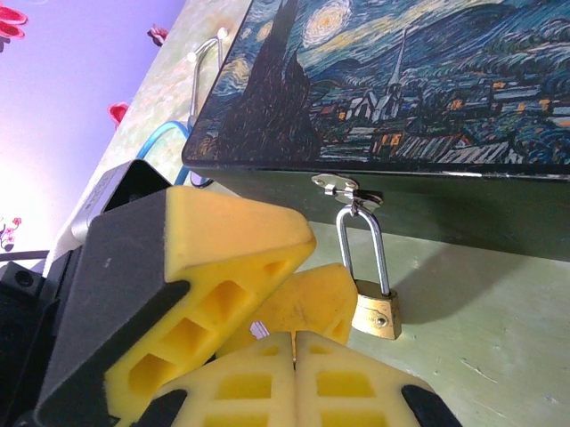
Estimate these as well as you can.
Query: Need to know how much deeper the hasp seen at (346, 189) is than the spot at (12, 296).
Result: 4.4 cm
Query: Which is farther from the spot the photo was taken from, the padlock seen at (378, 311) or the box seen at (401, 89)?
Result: The padlock
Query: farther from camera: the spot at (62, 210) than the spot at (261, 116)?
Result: Yes
